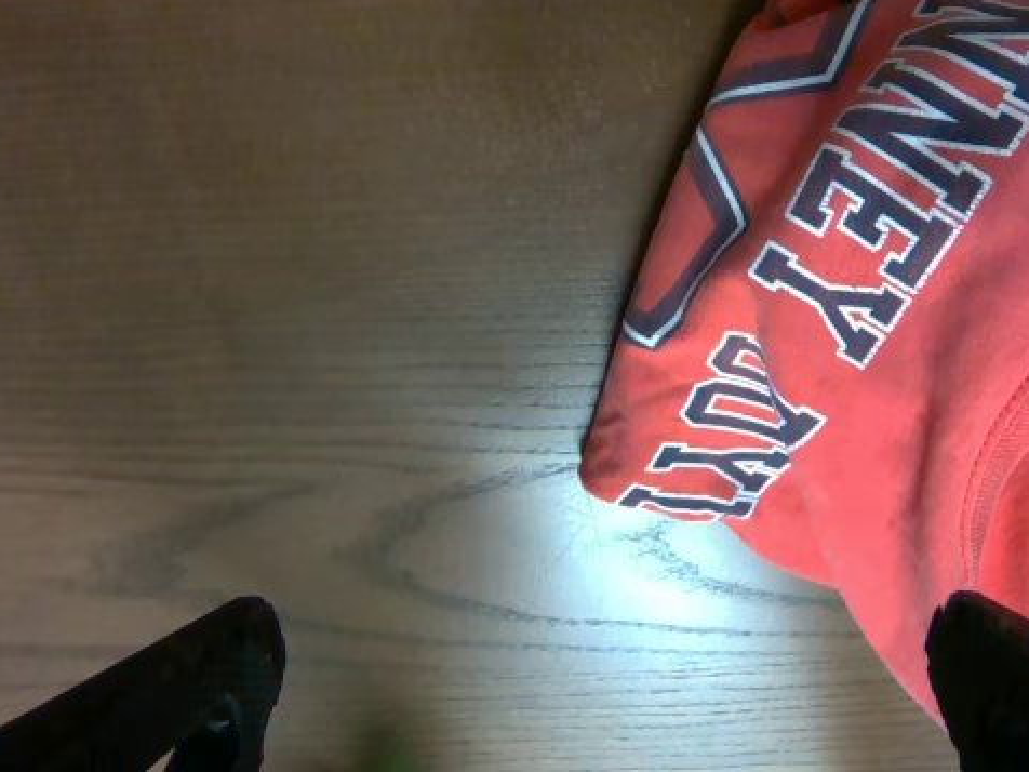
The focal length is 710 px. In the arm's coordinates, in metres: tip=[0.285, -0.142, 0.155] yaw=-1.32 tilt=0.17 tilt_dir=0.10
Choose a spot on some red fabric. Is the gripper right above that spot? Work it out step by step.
Red fabric: at (965, 478)
Where the gripper would land: (593, 346)
Gap right in the picture ≈ 0.107 m
Gap up in the picture ≈ -0.022 m
Picture right, in the arm's axes = (cos(yaw), sin(yaw)) = (cos(-1.32), sin(-1.32)) = (0.248, -0.969)
Picture up, in the arm's axes = (-sin(yaw), cos(yaw)) = (0.969, 0.248)
Move = gap right · picture right + gap up · picture up = 0.107 · (0.248, -0.969) + (-0.022) · (0.969, 0.248) = (0.005, -0.109) m
Goal = tip + move = (0.285, -0.142) + (0.005, -0.109) = (0.290, -0.251) m
Distance to move = √(0.005² + (-0.109)²) = 0.109 m
Lined up (within 0.02 m)? 0.109 ≥ 0.02, so no
